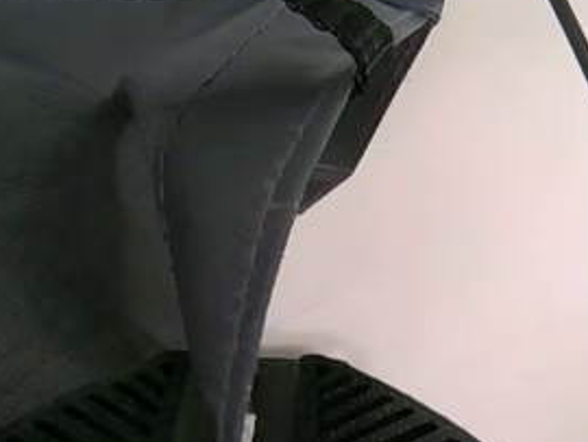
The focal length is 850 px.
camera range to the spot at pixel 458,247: 18.4in.
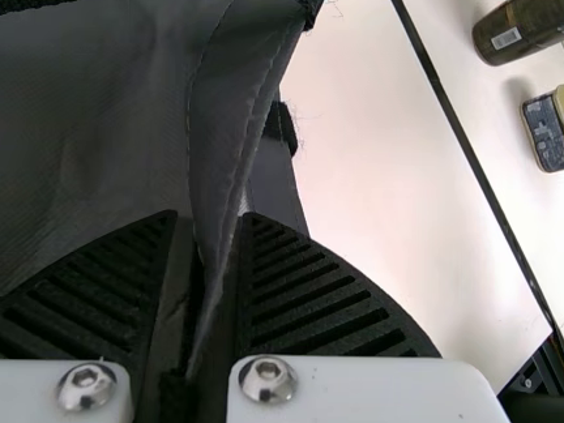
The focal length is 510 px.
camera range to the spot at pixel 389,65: 20.8in.
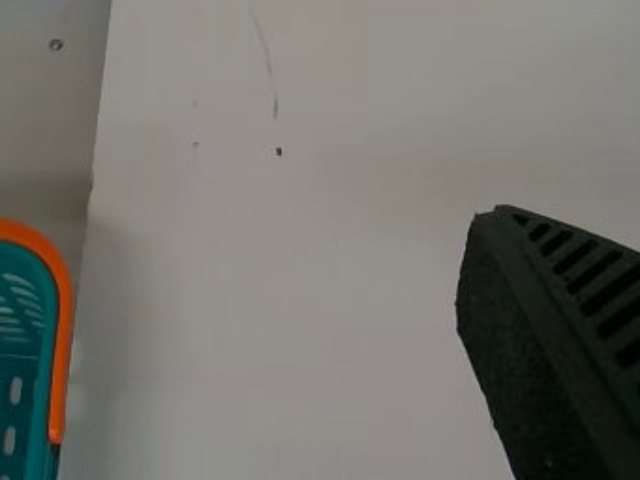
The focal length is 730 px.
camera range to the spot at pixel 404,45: 21.7in.
